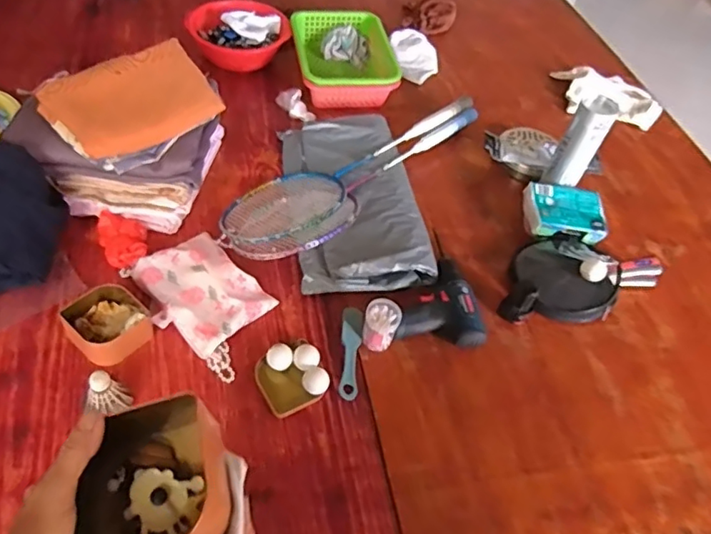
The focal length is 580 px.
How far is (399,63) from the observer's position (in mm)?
1423

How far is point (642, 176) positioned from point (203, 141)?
36.65 inches

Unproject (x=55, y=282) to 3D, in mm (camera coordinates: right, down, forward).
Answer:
(-497, 25, 919)

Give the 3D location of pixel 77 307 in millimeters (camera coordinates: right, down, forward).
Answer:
(-418, 61, 838)

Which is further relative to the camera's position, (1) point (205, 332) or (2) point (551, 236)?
(2) point (551, 236)

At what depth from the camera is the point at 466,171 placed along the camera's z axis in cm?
125.5

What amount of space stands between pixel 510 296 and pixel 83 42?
1.17 meters

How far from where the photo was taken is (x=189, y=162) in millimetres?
952

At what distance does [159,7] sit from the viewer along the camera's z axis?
1.48m

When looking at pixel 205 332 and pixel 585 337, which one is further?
pixel 585 337

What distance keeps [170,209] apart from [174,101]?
0.19 m

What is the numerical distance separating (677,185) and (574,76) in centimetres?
36.1

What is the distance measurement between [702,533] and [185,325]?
0.77m

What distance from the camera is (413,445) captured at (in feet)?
2.78

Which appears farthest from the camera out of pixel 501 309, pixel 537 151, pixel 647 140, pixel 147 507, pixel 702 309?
pixel 647 140

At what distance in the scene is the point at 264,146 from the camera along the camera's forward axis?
3.920ft

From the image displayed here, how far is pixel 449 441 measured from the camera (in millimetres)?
858

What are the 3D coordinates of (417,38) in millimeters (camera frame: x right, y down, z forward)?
(156, -580, 1456)

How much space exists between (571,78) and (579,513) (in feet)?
3.36

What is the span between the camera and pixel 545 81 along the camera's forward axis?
1.45m

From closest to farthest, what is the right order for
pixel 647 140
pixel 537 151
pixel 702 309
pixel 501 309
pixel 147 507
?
pixel 147 507 → pixel 501 309 → pixel 702 309 → pixel 537 151 → pixel 647 140

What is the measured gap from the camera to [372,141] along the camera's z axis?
1192 mm

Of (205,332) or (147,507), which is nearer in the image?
(147,507)
